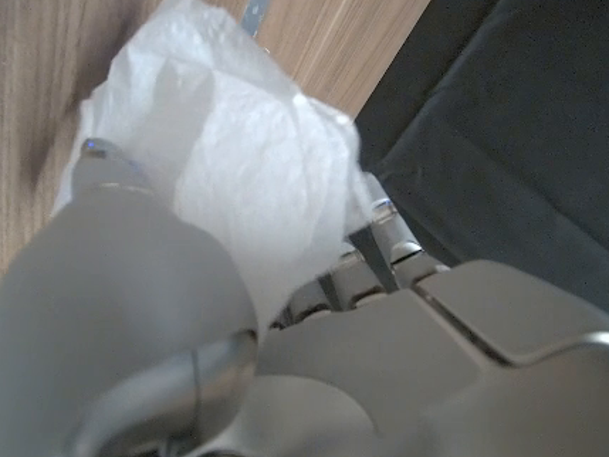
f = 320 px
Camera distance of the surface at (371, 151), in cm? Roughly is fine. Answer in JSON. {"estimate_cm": 46}
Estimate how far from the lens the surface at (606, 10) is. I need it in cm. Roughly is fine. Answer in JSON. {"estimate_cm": 33}
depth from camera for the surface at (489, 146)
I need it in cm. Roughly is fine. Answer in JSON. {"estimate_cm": 39}
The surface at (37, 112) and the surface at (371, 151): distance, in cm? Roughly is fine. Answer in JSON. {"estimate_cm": 38}
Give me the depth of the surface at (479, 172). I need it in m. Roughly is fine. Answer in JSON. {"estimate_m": 0.40}
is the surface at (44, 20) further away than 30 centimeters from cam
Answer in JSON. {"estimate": false}
